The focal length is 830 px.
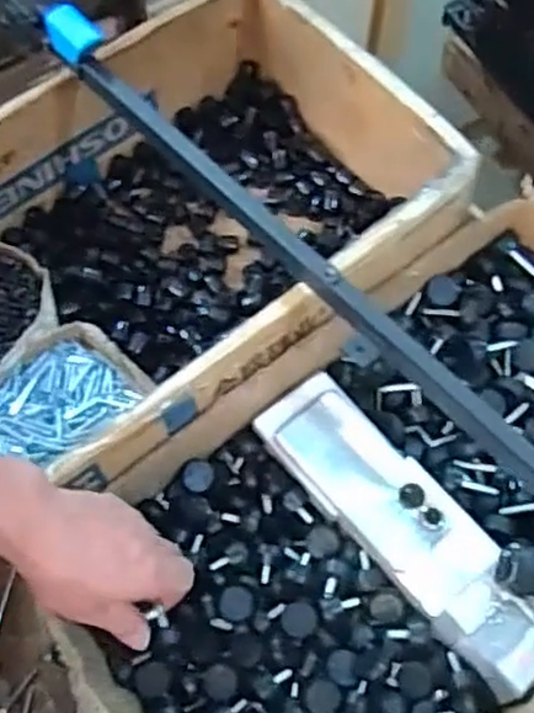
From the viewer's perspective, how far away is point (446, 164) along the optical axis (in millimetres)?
786

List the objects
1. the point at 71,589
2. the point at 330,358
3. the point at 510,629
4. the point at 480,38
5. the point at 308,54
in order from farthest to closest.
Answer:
1. the point at 480,38
2. the point at 308,54
3. the point at 330,358
4. the point at 510,629
5. the point at 71,589

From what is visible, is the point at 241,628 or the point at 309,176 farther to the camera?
the point at 309,176

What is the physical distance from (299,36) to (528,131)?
1036 millimetres

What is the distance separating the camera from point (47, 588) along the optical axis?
21.71 inches

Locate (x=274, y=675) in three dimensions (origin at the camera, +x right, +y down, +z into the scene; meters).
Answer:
(0.006, 0.255, 0.670)

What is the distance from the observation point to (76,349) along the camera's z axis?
791mm

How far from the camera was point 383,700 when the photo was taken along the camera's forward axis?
25.88 inches

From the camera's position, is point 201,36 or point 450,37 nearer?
point 201,36

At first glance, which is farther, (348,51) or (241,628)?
(348,51)

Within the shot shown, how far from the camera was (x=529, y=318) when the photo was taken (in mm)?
814

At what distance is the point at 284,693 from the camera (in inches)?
26.08

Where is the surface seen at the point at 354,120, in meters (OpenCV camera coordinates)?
(0.092, -0.251, 0.882)

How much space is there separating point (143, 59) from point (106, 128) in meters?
0.087

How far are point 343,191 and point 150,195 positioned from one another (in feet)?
0.726

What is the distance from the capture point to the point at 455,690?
651mm

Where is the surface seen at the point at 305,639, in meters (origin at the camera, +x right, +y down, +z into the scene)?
(0.031, 0.232, 0.688)

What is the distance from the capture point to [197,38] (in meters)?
0.881

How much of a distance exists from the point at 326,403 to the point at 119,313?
0.783ft

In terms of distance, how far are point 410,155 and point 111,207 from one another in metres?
0.331

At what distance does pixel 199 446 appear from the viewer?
0.726 m

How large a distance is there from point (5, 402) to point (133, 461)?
0.165 metres

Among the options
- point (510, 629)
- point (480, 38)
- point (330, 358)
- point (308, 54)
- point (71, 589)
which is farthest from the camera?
point (480, 38)
